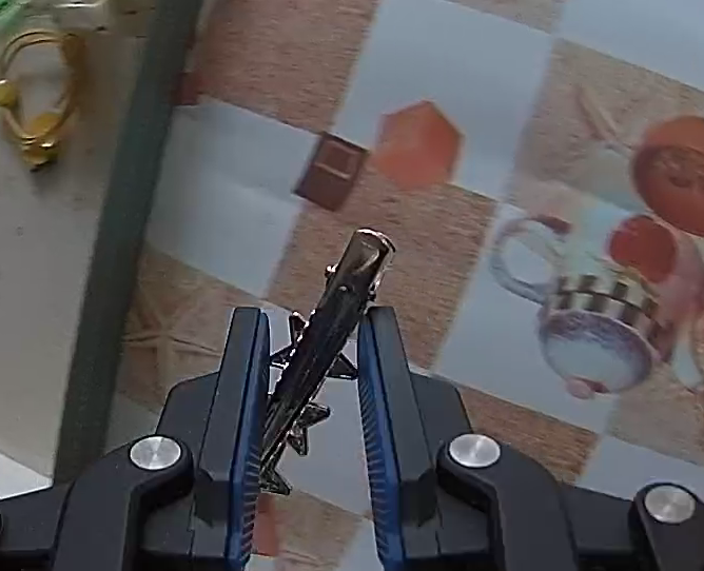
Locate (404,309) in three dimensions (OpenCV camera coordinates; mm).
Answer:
(18, 9, 229)

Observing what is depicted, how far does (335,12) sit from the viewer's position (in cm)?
23.1

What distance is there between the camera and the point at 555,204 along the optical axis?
218mm

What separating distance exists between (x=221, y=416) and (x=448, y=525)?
33mm

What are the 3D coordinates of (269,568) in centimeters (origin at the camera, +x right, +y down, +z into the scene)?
(-3.1, 11.5, 24.2)

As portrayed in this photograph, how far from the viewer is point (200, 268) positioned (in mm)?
245

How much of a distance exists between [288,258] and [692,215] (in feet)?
0.488

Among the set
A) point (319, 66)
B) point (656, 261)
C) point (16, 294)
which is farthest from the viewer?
point (16, 294)

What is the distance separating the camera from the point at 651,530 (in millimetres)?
65

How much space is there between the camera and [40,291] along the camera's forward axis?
0.255 metres

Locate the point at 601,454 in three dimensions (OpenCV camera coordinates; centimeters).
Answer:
(8.9, 6.4, 21.8)

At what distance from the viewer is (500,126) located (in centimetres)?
22.1

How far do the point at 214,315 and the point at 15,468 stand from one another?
0.409ft

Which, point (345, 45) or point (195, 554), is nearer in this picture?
point (195, 554)

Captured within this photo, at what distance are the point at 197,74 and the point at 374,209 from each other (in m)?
0.090

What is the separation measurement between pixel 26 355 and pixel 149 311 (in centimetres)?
6.5

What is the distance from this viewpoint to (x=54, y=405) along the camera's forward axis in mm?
257

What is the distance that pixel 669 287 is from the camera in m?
0.211

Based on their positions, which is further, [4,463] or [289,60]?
[4,463]

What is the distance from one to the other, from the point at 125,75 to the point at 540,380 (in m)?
0.200

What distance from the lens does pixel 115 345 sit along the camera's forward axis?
9.69 inches

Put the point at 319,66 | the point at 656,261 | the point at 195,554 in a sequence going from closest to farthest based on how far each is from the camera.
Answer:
1. the point at 195,554
2. the point at 656,261
3. the point at 319,66

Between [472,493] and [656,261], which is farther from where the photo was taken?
[656,261]
